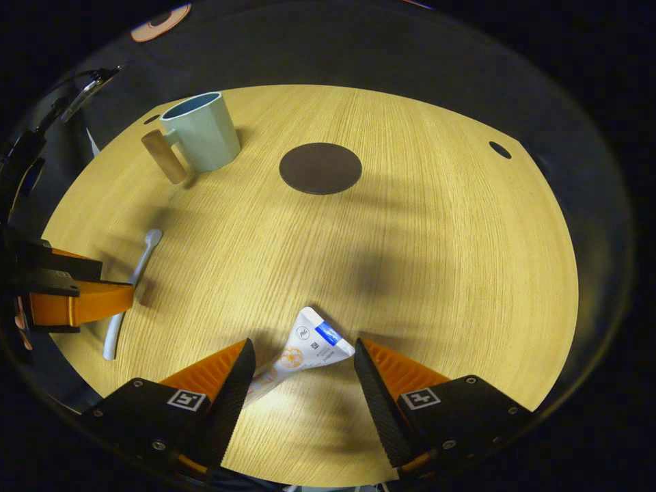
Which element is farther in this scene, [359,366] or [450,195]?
[450,195]

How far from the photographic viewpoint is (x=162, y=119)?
5.25 inches

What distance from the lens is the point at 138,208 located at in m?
0.195

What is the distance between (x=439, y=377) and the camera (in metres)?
0.082

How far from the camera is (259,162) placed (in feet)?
0.728

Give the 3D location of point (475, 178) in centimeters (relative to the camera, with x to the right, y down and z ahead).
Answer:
(19.7, -10.0, 22.7)

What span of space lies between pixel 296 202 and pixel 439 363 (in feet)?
0.649

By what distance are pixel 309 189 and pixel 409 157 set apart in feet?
0.448

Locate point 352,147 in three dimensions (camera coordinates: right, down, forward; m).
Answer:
(0.032, -0.133, 0.238)

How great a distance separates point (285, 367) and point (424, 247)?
0.152 metres

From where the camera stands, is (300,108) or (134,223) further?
(300,108)

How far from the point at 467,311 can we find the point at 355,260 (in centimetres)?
11.2

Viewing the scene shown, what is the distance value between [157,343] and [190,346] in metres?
0.037

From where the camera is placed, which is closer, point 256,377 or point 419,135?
point 256,377

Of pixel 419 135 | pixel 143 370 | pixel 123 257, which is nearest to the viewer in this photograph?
pixel 143 370

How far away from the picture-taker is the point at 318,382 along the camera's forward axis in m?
0.126

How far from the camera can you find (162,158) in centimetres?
14.6

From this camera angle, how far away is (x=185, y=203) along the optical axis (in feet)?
0.641

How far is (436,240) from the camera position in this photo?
0.182 m

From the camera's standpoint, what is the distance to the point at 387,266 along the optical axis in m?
0.169

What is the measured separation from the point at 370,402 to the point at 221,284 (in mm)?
142

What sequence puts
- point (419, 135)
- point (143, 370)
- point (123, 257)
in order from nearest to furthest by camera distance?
point (143, 370), point (123, 257), point (419, 135)

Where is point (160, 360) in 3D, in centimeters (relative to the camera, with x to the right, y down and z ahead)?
(-13.8, 11.1, 12.1)
